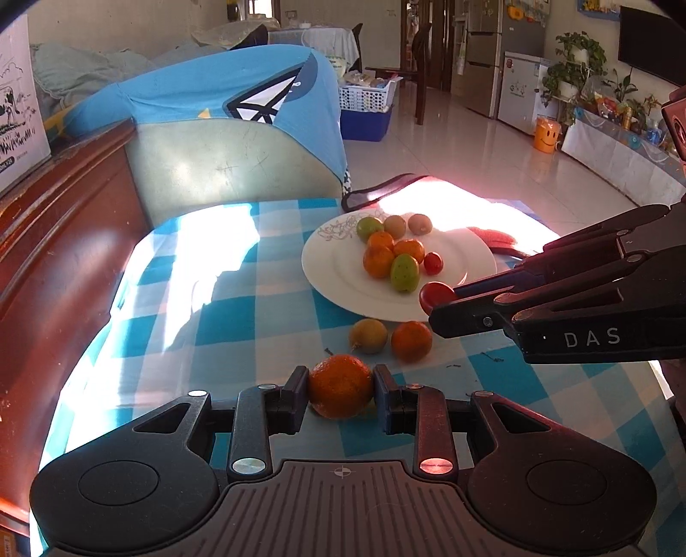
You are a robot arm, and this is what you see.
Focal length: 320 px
> For an observer way out past the orange at [341, 385] and the yellow-brown fruit at [368, 336], facing the camera, which would be the background object, the orange at [341, 385] or the yellow-brown fruit at [368, 336]?
the orange
> Which statement about distance from the camera is false: the yellow-brown fruit at [368, 336] is nearer or the orange at [341, 385] is nearer?
the yellow-brown fruit is nearer
